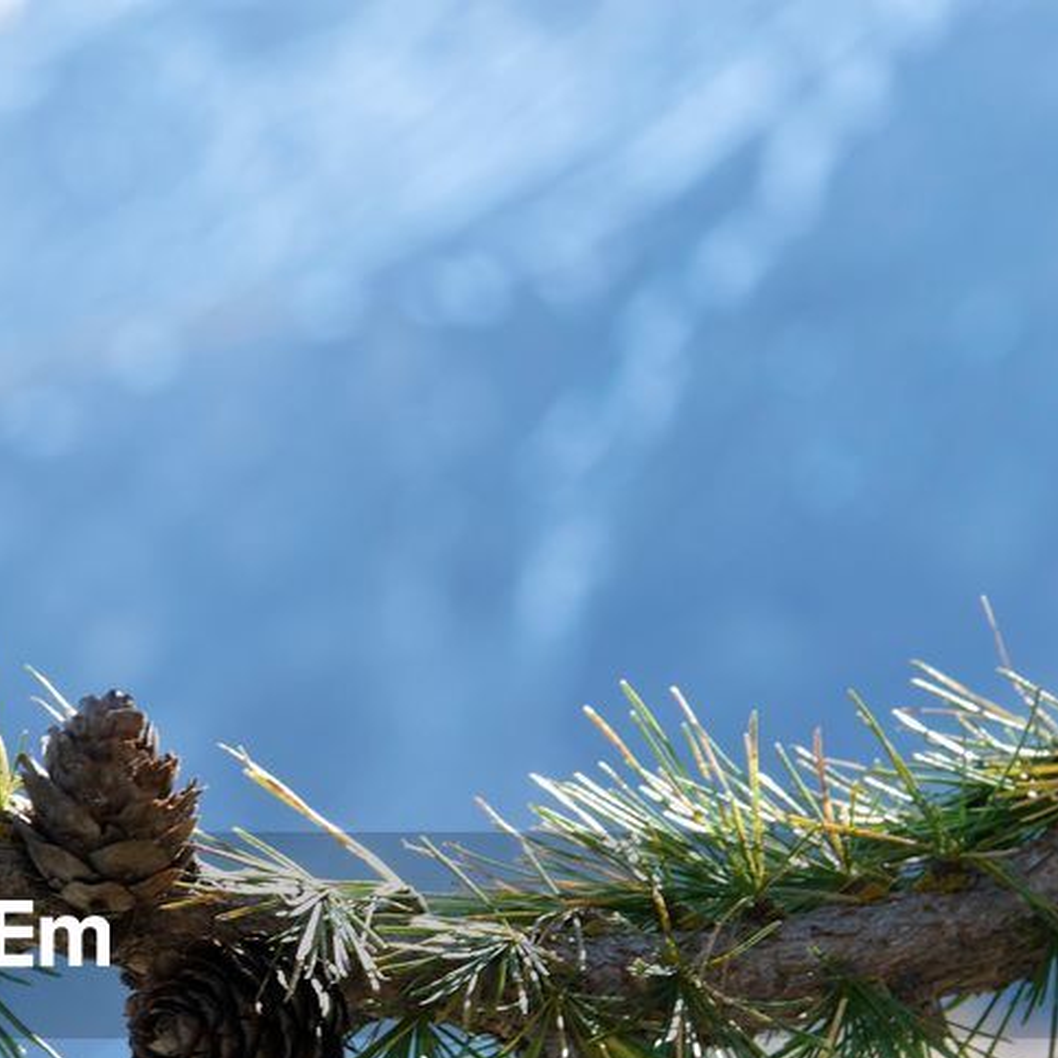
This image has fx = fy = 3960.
Depth to the pine cone at pixel (237, 1032), please. Answer in m. Answer in JSON.
=> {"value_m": 0.452}
Measure the straight-line distance from the pine cone at pixel (237, 1032) to the spot at pixel (544, 1013). Answer in m. Answer in JSON.
=> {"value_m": 0.039}
Looking at this photo, what's the depth of the spot at pixel (226, 872) (m)? Answer in JSON.
=> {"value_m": 0.469}
Give me the depth of the spot at pixel (544, 1013). Answer in m. Answer in JSON.
=> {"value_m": 0.465}
